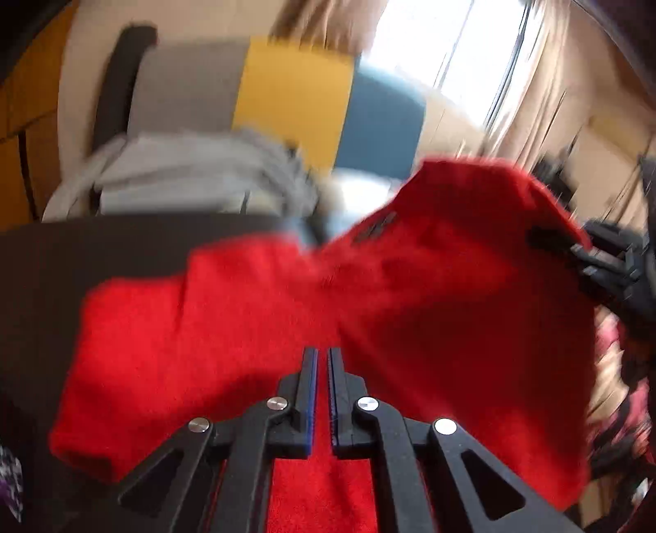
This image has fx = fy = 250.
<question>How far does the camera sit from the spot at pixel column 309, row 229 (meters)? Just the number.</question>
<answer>0.360</answer>
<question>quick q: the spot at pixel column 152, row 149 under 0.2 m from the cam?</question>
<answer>no</answer>
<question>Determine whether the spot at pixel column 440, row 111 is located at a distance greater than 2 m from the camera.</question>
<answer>no</answer>
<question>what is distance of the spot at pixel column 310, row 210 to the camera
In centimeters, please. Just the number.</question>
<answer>71.2</answer>
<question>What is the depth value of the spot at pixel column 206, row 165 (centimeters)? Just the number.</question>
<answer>50.3</answer>
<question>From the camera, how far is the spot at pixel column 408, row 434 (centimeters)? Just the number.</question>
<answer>6.3</answer>
